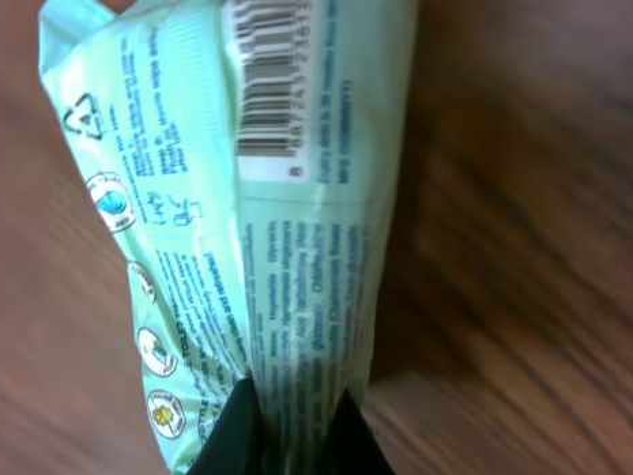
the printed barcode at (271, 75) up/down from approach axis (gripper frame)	Up: 6.7 centimeters.
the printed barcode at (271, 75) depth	6.3 centimeters.
